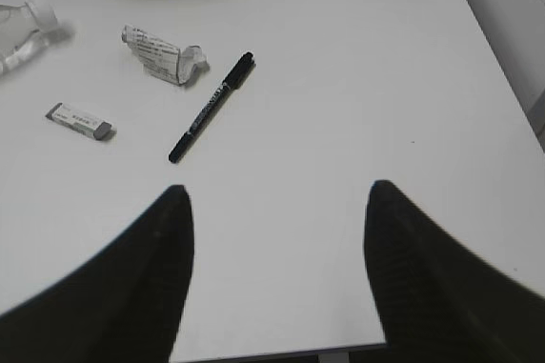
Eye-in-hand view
how far forward along the gripper's pointing direction is the waste paper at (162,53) relative to the finger tips
Reply in plain English.
Answer: 31.4 centimetres.
Need to know: does aligning with the pen require a leftward move of the jaws? Write 1 for yes and 0 for no.
Answer: 1
How far does the arm still need to advance before the fingertips are even with the pen? Reply in plain English.
Answer: Estimated 28.8 centimetres.
